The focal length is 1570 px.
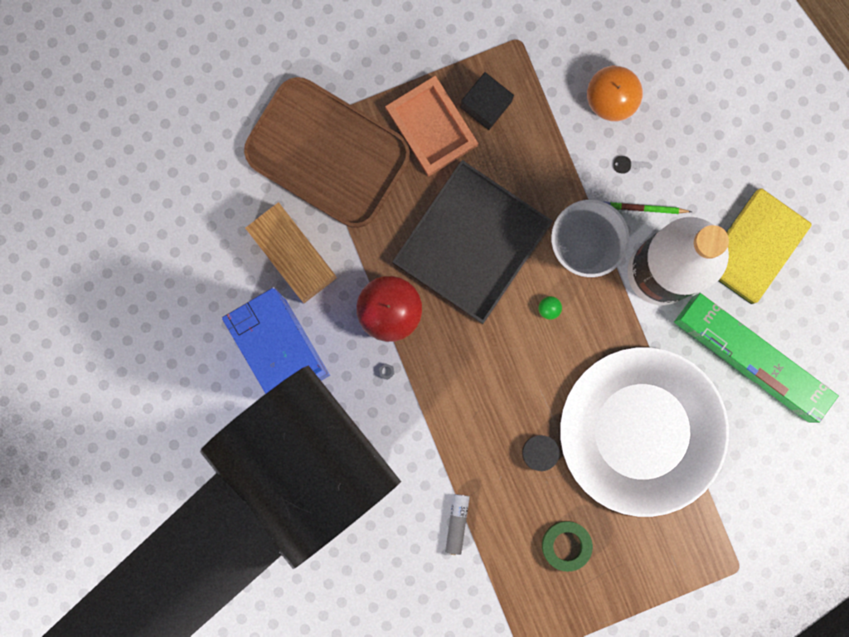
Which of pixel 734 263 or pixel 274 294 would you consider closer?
pixel 274 294

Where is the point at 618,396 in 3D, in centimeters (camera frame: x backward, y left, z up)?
(-175.4, -21.7, -8.7)

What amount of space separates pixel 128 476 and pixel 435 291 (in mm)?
398

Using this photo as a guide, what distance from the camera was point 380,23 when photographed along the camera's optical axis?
5.853 feet

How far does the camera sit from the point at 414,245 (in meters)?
1.764

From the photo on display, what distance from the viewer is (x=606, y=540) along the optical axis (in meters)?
1.747

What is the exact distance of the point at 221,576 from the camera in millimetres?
970

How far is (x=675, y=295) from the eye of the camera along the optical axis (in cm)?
163.5

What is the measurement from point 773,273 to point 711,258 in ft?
0.950

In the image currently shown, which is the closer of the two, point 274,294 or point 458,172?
point 274,294

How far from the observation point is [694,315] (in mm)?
1720

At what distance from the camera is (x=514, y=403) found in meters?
1.756

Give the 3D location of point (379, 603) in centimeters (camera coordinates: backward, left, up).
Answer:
(-174.1, 5.0, -31.6)

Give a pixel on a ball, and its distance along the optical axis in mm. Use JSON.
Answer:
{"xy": [550, 308], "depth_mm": 1737}

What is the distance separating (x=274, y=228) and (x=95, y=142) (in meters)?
0.237

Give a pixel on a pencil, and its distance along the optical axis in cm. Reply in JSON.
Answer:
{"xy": [647, 208], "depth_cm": 176.6}

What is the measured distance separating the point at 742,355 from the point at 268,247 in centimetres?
53.1

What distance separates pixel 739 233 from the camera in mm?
1747
